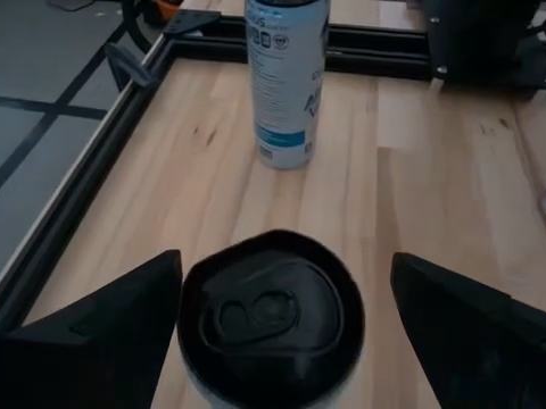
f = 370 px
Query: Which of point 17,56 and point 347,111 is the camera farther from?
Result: Point 17,56
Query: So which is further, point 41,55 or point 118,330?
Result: Point 41,55
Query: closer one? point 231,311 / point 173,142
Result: Point 231,311
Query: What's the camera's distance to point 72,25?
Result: Approx. 2.221 metres
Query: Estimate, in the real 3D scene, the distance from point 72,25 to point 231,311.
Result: Approx. 2.696 metres
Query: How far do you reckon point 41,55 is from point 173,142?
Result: Approx. 2.189 metres
